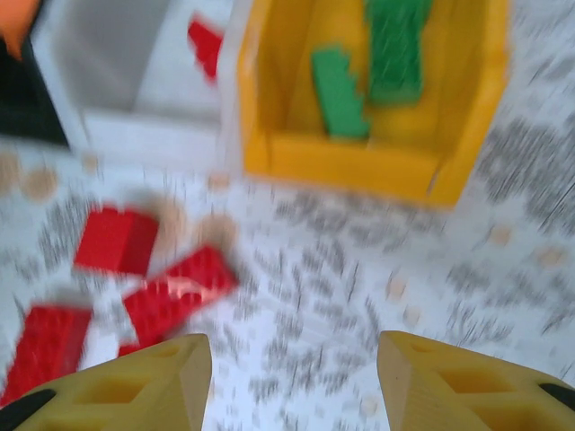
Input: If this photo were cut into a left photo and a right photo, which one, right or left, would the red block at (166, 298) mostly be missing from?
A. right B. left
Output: A
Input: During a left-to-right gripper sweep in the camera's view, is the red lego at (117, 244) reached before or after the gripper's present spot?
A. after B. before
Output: B
